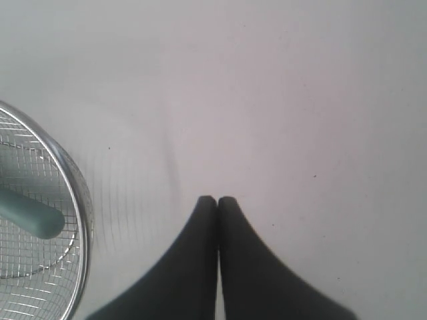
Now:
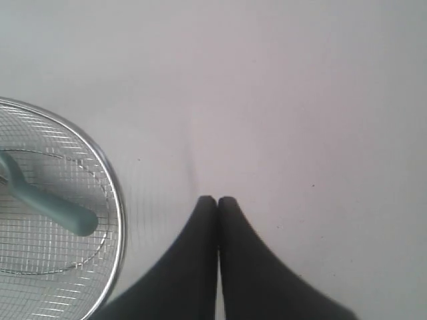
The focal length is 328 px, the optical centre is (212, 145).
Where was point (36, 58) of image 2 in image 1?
out of view
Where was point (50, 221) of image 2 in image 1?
[9, 221]
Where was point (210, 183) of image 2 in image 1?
[193, 174]
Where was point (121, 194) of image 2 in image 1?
[82, 194]
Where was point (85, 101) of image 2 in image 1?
[42, 78]
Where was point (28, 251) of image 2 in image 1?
out of view
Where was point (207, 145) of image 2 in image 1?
[188, 130]
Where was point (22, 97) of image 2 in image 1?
out of view
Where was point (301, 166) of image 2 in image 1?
[300, 154]
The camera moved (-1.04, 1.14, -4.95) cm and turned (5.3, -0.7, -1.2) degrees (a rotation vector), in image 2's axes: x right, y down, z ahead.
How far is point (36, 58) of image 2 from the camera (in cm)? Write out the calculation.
Same point in image 1: out of view, so can't triangulate
Estimated depth ≈ 35.3 cm
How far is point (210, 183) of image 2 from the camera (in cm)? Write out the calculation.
Same point in image 1: (193, 174)
Lens distortion: small
Without the rotation = (193, 174) rotated by (-5.3, 0.7, 1.2) degrees = (196, 205)
Parallax in y = 205 − 183 = 22 px
Pixels from centre = 205 − 145 = 60 px
Depth = (focal length × move down − pixels from centre × move ahead) ÷ parallax = (328 × 1.14 − 60 × (-4.95)) ÷ 22 = (373.92 − (-297)) ÷ 22 = 670.92 ÷ 22 = 30.5 cm
